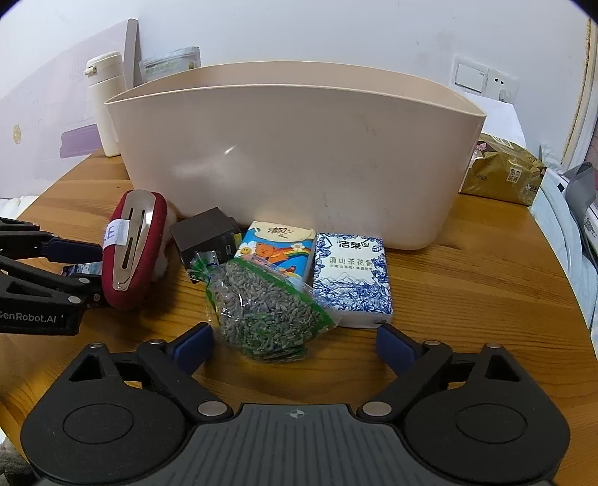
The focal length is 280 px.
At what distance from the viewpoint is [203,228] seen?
18.1 cm

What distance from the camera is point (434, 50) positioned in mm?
419

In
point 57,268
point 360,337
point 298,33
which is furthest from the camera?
point 298,33

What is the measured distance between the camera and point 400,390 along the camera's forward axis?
6.5cm

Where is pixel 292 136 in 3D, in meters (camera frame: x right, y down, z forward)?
(-0.002, -0.072, 0.147)

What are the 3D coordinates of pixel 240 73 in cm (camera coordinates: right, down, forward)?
(-7.0, -24.1, 29.0)

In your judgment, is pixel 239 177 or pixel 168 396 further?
pixel 239 177

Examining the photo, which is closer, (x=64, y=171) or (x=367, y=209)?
(x=367, y=209)

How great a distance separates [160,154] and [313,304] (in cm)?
15.5

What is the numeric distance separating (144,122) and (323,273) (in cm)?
16.0

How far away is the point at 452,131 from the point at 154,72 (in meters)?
0.499

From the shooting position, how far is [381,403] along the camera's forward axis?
2.37 inches

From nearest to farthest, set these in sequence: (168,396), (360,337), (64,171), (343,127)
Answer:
(168,396) < (343,127) < (360,337) < (64,171)

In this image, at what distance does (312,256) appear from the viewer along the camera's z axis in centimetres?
18.2

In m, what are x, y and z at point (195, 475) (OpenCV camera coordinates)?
(-0.018, 0.037, 0.036)

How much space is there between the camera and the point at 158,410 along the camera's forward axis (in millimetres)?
52

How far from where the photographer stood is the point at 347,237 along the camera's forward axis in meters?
0.189

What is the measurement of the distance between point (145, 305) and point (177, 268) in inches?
1.54

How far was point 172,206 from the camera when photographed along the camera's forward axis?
21.8 centimetres

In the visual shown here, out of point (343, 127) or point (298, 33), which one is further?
point (298, 33)

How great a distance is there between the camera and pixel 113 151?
0.370 metres

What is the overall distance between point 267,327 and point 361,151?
0.107m

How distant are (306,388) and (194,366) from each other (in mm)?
61
